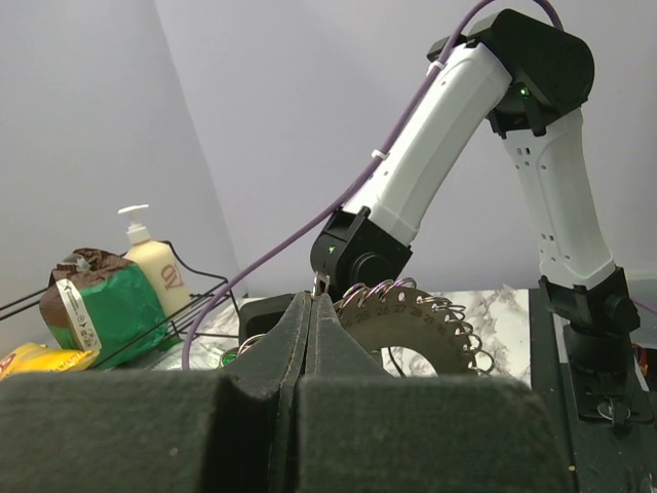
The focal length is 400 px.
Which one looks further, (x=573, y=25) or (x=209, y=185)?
(x=209, y=185)

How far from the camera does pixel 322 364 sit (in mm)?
82

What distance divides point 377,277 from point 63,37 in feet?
2.460

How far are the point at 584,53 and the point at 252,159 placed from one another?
746mm

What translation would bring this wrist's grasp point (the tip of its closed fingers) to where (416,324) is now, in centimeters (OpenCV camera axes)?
(4.2, 1.2, 2.1)

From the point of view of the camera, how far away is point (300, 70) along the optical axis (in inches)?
33.17

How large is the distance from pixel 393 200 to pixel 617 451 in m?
0.351

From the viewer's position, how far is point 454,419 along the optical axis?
0.102 ft

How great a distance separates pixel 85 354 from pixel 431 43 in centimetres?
73.5

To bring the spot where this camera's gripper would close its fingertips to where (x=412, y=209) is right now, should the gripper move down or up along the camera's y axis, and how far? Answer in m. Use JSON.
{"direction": "up", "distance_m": 0.055}

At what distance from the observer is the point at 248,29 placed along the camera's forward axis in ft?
2.786

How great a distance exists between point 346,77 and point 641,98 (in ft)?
1.673

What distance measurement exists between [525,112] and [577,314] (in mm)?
251

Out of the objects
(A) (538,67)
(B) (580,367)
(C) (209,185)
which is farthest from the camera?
(C) (209,185)

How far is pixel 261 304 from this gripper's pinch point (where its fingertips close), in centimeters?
20.8

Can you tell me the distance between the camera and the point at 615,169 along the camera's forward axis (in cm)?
68.9

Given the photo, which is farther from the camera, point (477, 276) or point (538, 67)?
point (477, 276)

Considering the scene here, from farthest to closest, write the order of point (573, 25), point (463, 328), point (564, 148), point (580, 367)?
point (573, 25), point (580, 367), point (564, 148), point (463, 328)

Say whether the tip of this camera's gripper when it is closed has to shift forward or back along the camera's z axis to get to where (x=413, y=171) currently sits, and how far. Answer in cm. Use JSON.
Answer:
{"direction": "forward", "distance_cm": 19.2}

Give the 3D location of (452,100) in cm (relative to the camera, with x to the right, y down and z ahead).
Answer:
(10.3, -12.9, 34.0)

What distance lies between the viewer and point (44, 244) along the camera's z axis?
2.161 feet

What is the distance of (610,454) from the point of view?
0.406 m

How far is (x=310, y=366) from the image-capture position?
0.082 m

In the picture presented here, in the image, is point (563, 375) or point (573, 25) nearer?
point (563, 375)

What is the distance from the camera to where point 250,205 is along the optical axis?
1020 mm

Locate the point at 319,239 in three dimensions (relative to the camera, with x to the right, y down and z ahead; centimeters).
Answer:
(-1.1, -1.1, 37.5)

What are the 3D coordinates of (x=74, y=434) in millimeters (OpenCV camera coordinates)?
(-20, 14, 30)
